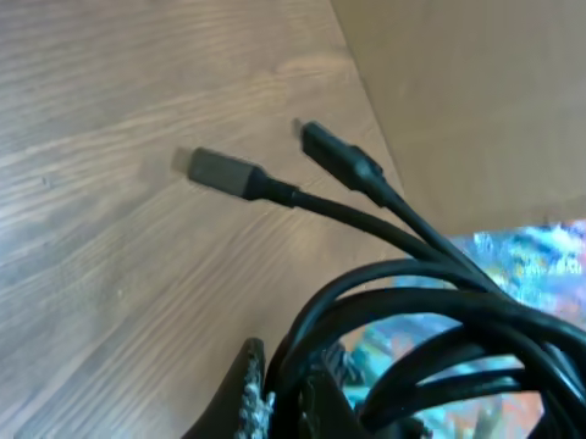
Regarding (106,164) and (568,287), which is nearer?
(106,164)

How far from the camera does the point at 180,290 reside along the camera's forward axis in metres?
0.400

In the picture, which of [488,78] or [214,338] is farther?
[488,78]

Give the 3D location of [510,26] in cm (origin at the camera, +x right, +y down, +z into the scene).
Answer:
(34.3, -30.5, 62.4)

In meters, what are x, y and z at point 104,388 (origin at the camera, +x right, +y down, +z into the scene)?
(-0.159, 0.143, 0.330)

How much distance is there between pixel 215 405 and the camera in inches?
2.50

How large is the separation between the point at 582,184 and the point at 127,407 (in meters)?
0.755

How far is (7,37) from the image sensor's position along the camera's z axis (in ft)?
1.046

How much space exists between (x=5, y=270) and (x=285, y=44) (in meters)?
0.488

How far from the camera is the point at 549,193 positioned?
0.708 metres

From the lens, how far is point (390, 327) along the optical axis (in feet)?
3.508

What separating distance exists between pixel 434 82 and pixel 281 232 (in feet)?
1.391

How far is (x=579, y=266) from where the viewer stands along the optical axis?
2.480 ft

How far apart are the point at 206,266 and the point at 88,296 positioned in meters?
0.127

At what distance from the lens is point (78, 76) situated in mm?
359

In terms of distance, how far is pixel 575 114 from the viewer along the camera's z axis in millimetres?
636

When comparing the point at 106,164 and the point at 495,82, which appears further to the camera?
the point at 495,82

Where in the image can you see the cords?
[434, 304]
